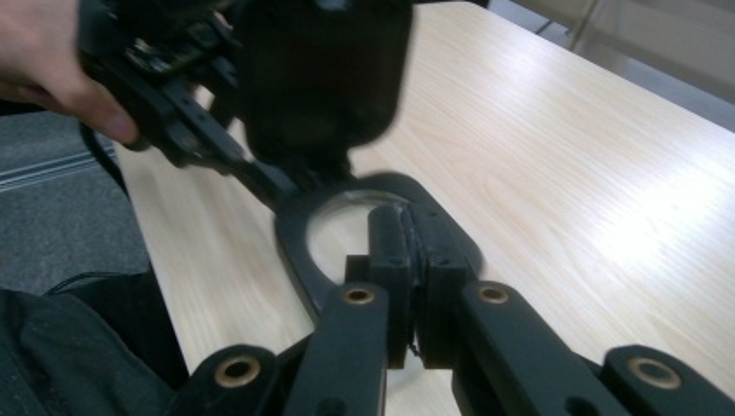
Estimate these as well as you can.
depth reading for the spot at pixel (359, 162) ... 32.1 centimetres.
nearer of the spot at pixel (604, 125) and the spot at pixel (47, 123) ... The spot at pixel (604, 125).
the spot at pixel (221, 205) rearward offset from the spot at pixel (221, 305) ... 5.1 centimetres.
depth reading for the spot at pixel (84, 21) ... 16.0 centimetres.
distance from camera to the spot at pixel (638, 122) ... 42.2 centimetres.
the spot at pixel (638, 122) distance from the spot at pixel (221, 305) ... 46.9 centimetres.
